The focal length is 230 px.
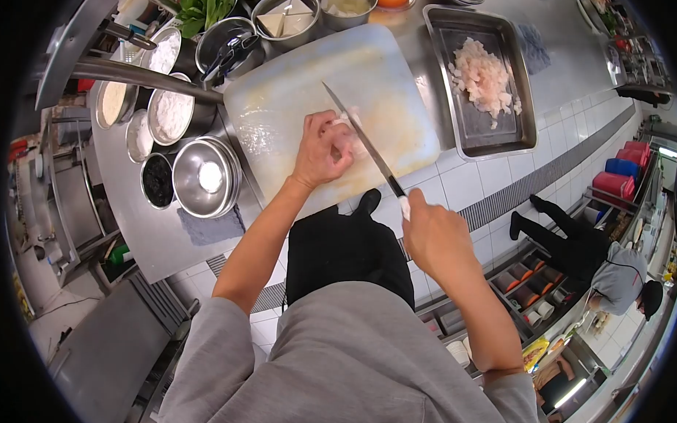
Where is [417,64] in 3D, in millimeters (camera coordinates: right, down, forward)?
(181, -343, 421)

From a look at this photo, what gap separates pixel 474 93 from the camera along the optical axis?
393 millimetres

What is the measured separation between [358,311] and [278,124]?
14.92 inches

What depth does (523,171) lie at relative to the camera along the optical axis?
1.249m

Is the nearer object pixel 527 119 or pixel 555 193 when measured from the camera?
pixel 527 119

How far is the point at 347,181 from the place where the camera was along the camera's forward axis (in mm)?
461

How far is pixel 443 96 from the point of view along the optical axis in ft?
1.430

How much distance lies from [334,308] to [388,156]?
310 millimetres

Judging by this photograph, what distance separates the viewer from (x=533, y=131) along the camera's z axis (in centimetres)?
40.4

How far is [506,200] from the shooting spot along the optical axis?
1.349 meters

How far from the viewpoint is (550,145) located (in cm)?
116.2

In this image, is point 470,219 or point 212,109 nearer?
point 212,109

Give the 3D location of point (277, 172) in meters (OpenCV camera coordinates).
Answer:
(-0.128, -0.081, 0.454)

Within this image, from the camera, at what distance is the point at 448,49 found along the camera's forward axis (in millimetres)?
384

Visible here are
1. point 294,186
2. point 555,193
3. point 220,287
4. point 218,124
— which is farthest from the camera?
point 555,193

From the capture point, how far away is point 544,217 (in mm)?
1290

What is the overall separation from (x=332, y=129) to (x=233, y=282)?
276 millimetres

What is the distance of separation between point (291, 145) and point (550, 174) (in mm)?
2021

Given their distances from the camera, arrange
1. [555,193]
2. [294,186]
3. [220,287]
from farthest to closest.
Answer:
[555,193] → [294,186] → [220,287]

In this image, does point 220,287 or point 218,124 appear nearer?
point 220,287

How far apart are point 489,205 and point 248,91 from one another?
1.646 metres

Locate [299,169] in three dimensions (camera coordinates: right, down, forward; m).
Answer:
(-0.069, -0.074, 0.393)

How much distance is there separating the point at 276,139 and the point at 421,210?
31.8 cm
